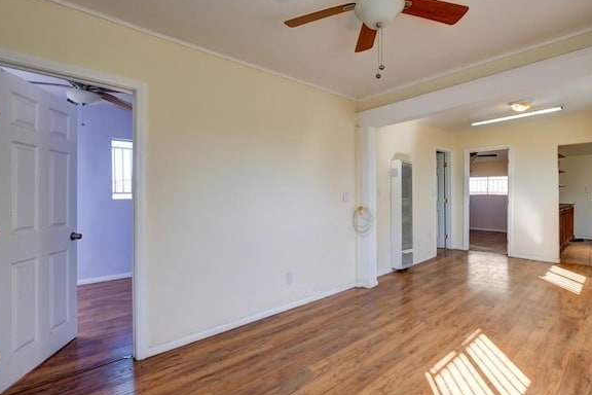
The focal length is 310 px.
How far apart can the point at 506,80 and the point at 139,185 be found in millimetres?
3299

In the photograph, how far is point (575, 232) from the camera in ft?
25.4

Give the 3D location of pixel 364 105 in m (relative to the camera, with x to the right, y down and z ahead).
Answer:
(0.92, -1.23, 4.07)

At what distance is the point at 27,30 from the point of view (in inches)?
78.7

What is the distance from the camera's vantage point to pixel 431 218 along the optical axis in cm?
581

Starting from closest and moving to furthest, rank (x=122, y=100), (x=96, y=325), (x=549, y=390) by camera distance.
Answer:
(x=549, y=390) → (x=96, y=325) → (x=122, y=100)

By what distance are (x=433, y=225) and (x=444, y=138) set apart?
6.06 ft

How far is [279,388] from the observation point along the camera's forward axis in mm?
2010

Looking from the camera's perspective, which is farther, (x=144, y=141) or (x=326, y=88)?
(x=326, y=88)

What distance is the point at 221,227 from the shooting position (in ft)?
9.39

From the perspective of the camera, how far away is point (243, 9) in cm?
219

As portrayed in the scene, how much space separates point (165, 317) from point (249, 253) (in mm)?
896

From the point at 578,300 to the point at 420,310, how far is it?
1830 mm

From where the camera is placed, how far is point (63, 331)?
2601mm

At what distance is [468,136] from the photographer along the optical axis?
632 centimetres

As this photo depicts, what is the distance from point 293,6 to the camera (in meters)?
2.14

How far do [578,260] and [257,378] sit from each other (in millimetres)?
6132

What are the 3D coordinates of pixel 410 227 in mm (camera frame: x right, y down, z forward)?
(1874, 494, 4947)

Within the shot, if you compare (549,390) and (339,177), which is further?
(339,177)

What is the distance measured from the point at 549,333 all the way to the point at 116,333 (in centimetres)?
386

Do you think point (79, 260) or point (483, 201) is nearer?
point (79, 260)

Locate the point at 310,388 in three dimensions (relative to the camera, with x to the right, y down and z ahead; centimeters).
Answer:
(10, 124, 200)

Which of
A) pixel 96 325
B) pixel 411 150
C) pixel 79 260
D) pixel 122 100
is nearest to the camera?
pixel 96 325
